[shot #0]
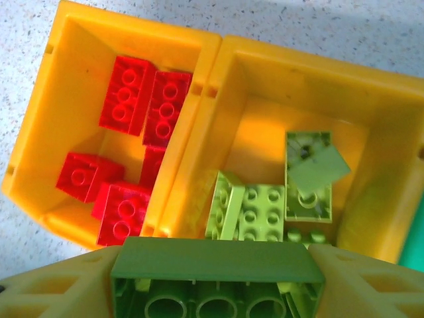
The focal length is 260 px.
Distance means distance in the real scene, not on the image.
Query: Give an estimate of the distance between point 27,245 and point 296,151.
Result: approximately 28.4 cm
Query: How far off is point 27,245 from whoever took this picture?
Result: approximately 26.9 cm
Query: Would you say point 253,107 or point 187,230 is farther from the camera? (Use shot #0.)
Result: point 253,107
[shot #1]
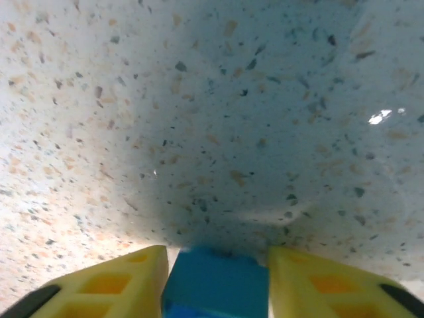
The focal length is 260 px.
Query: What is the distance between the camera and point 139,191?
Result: approximately 8.9 cm
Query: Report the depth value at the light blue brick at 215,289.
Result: approximately 8.3 cm
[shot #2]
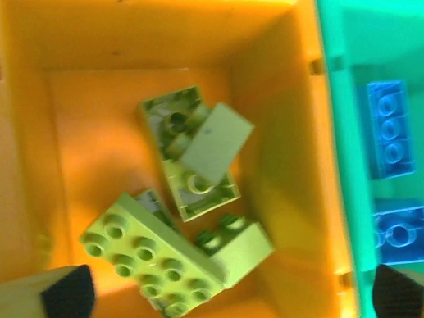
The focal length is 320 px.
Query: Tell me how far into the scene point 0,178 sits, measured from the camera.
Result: approximately 9.2 cm
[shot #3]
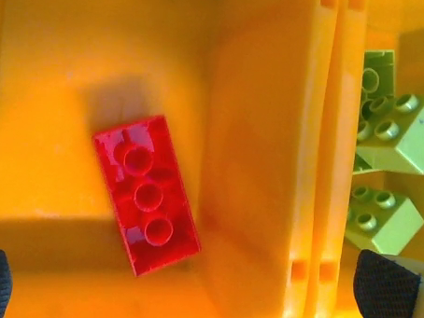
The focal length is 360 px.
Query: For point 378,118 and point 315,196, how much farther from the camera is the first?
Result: approximately 6.3 cm
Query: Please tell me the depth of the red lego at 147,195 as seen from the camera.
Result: approximately 15.5 cm
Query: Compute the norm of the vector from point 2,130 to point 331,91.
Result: approximately 13.1 cm
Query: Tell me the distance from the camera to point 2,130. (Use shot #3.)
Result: approximately 14.7 cm
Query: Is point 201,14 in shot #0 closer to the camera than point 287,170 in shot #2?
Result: nope
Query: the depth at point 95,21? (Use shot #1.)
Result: approximately 6.3 cm
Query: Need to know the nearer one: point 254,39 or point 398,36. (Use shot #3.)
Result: point 254,39
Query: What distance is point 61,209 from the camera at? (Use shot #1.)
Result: approximately 10.3 cm
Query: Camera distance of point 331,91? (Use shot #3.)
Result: approximately 11.9 cm
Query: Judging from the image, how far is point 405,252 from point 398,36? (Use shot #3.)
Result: approximately 12.7 cm
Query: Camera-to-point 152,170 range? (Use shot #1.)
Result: approximately 8.3 cm
